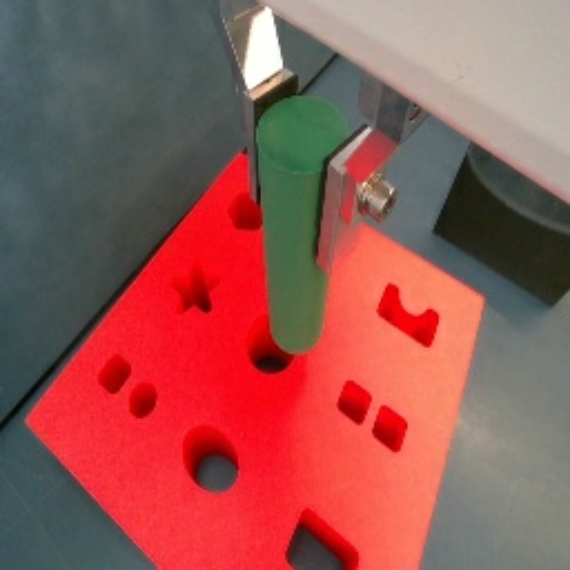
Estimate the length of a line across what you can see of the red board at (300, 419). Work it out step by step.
Physical size ≈ 22.7 cm
Edges: (117, 307), (434, 501)
Apparent size = sqrt((434 - 117)^2 + (501 - 307)^2) = 372 px
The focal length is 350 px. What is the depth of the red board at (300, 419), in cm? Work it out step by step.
Depth = focal length * physical size / apparent size = 350 * 22.7 / 372 = 21.4 cm
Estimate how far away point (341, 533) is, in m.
0.191
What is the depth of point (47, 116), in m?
0.274
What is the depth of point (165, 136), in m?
0.335
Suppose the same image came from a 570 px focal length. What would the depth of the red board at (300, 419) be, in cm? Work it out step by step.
Depth = focal length * physical size / apparent size = 570 * 22.7 / 372 = 34.8 cm
